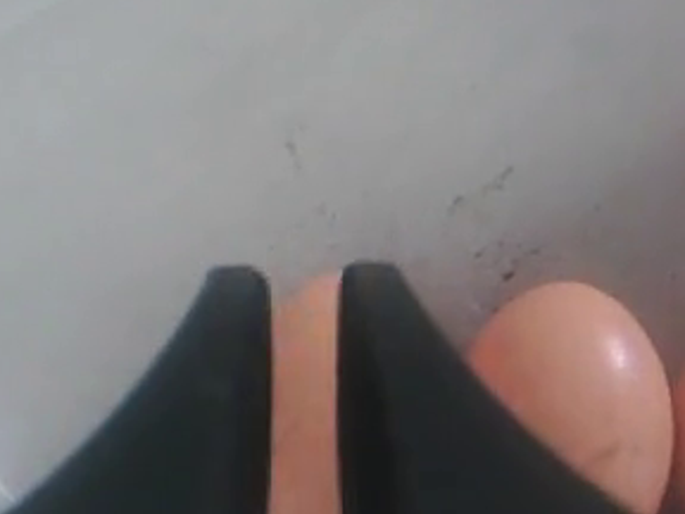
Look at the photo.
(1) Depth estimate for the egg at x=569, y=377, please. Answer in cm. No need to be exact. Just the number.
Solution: 23
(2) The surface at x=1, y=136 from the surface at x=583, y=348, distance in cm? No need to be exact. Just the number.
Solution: 14
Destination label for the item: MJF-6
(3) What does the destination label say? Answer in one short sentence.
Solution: The destination label says MJF-6.
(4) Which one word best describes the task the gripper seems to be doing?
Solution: Grasping
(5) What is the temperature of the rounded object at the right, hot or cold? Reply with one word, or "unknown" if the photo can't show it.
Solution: Unknown
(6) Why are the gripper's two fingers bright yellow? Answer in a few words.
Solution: They're black, not yellow.
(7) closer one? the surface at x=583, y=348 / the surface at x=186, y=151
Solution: surface at x=583, y=348
